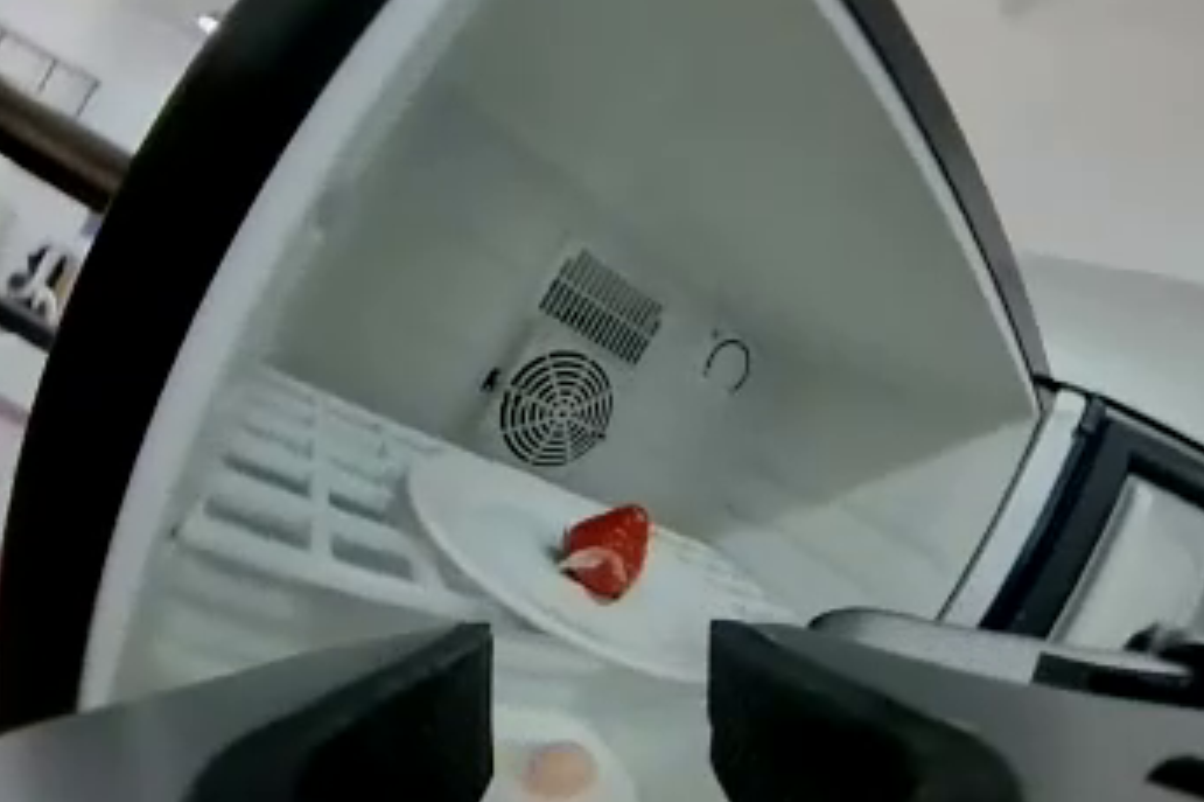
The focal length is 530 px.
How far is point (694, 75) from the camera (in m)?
0.17
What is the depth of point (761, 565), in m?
0.37
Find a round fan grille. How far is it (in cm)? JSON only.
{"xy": [554, 411], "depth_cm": 33.7}
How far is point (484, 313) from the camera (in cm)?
30.9
